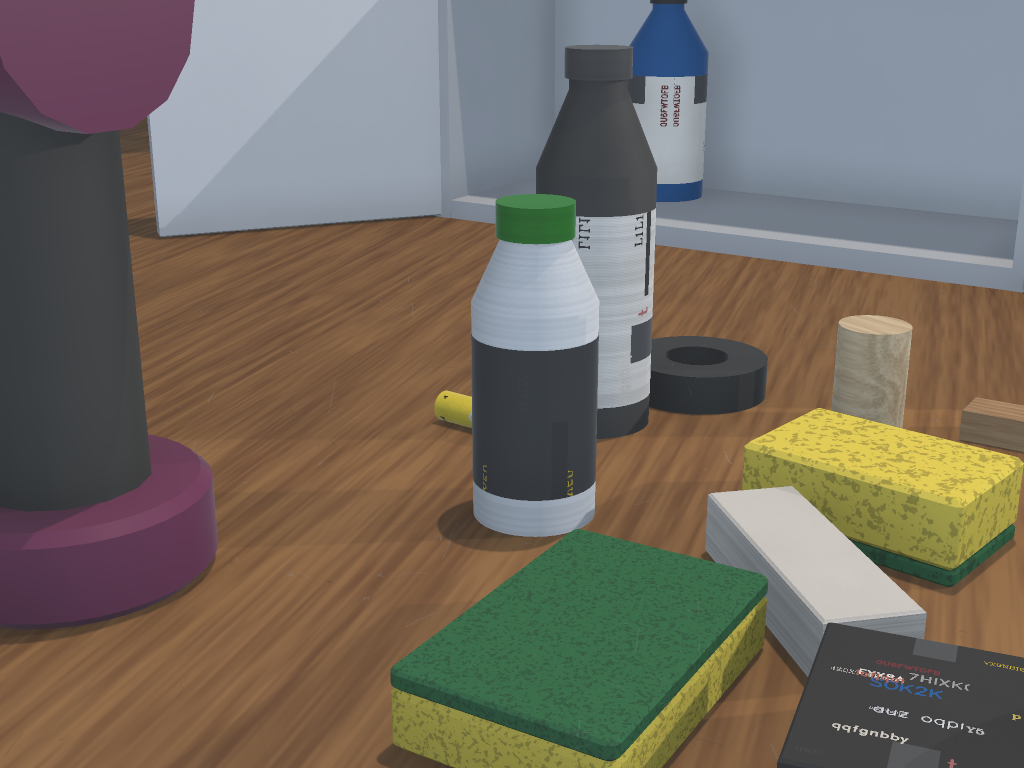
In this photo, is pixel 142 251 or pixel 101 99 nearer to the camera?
pixel 101 99

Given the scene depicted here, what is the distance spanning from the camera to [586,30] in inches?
45.77

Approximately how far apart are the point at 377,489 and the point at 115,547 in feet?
0.45

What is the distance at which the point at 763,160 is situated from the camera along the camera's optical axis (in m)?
1.10

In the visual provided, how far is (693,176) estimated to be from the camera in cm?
108.0

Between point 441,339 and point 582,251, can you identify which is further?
point 441,339

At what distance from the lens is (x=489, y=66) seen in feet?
3.62

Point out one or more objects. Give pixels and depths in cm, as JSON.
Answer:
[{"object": "bottle", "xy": [672, 98], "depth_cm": 105.1}, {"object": "block", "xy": [805, 569], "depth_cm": 42.2}]

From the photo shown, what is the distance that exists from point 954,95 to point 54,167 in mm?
785

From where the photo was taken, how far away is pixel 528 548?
0.49 meters

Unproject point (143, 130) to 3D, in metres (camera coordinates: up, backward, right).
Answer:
(0.314, -1.615, -0.456)

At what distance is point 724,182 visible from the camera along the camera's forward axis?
1.13m

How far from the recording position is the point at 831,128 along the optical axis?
1066 millimetres

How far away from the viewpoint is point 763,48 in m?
1.08

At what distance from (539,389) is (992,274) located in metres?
0.50

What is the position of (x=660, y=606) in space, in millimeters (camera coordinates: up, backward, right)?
(-67, -395, 45)

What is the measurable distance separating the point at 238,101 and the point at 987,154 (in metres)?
0.58

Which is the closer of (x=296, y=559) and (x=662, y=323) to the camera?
(x=296, y=559)
